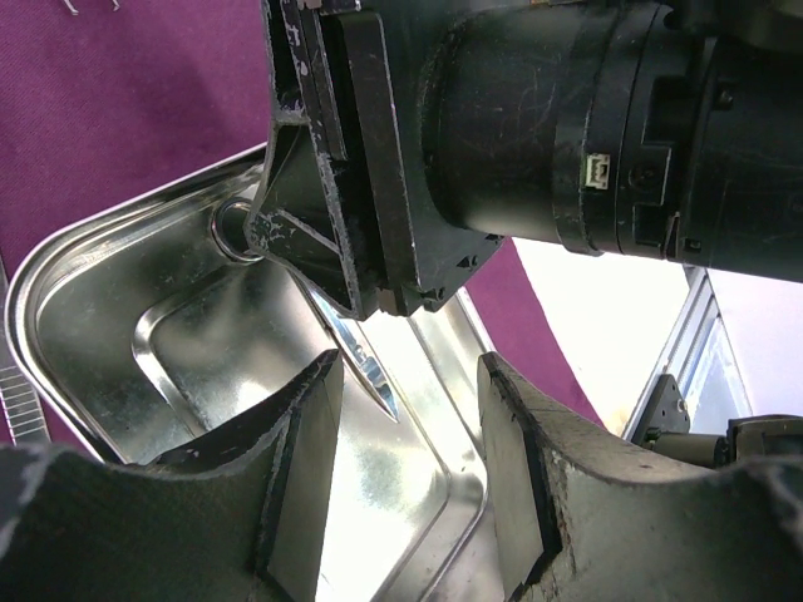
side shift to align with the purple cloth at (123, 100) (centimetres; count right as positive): -11.1
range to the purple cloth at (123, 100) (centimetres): 18.6
